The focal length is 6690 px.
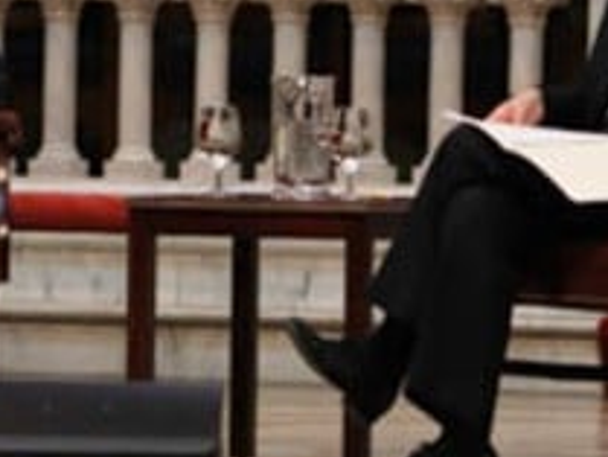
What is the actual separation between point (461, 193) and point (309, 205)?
483 mm

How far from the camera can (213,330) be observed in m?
16.7

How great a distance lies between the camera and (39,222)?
16.9 meters

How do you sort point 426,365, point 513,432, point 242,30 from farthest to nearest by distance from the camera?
point 242,30 → point 513,432 → point 426,365

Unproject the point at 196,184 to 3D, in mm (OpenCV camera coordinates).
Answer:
(-270, -110, 16786)

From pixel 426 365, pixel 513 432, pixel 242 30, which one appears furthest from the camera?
pixel 242 30

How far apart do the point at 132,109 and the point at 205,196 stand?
4336mm

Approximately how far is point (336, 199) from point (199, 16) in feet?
15.1

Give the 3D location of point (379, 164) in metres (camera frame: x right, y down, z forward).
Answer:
(0.19, -0.16, 16.76)

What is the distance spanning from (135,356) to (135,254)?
7.8 inches

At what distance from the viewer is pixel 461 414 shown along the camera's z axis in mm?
11607

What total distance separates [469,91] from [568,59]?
2.02 feet

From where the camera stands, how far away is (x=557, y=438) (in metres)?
14.4

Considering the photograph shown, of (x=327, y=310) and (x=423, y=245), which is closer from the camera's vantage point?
(x=423, y=245)

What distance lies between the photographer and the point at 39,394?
884 centimetres

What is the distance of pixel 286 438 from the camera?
14.0 m

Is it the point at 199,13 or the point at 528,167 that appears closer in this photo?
the point at 528,167

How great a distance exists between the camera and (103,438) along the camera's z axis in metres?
8.71

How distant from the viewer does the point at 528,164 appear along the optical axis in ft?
38.6

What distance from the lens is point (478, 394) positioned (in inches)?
456

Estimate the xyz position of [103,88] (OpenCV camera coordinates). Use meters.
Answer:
(-0.67, -0.47, 22.26)

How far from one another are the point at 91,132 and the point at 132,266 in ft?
35.2

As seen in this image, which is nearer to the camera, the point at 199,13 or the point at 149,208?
the point at 149,208
